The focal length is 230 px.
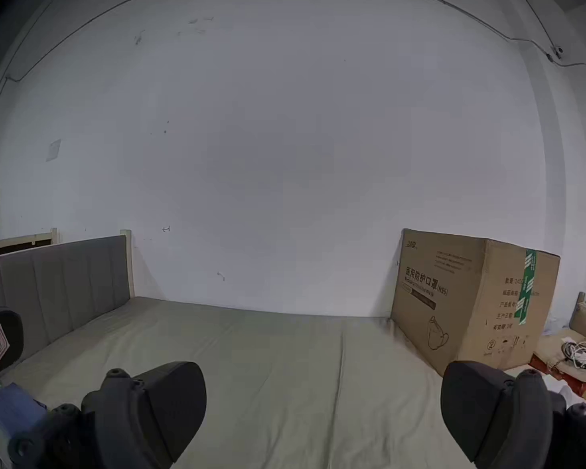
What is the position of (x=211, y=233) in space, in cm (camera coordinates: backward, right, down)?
(-110.6, -41.3, -1.2)

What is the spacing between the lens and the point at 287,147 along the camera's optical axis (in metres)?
1.075

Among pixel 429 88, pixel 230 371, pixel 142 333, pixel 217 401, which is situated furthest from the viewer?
pixel 429 88

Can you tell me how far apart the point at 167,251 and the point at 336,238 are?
899 millimetres

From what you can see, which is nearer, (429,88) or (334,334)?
(334,334)

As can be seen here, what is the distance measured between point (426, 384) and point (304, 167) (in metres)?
1.039

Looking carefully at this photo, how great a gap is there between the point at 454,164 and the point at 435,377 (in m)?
1.091

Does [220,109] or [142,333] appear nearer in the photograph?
[142,333]

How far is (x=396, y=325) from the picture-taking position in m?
0.983

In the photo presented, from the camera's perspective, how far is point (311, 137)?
3.501ft

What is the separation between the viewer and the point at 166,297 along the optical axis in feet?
3.699

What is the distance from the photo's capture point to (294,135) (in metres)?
1.069

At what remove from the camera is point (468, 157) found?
100.1 cm

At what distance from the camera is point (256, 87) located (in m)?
1.057

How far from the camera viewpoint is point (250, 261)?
3.633ft

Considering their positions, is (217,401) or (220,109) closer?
(217,401)

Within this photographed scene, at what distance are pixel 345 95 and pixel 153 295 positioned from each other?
1507 mm

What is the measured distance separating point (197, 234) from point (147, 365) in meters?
0.693

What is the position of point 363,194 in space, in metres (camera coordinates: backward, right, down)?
(-1.075, 0.342, -0.201)

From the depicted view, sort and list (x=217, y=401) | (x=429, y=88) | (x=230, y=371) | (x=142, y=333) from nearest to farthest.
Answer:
(x=217, y=401) → (x=230, y=371) → (x=142, y=333) → (x=429, y=88)

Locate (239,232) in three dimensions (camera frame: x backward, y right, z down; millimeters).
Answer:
(-1102, -261, -13)

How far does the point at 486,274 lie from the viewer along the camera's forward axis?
19.26 inches

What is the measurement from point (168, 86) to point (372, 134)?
4.001 feet
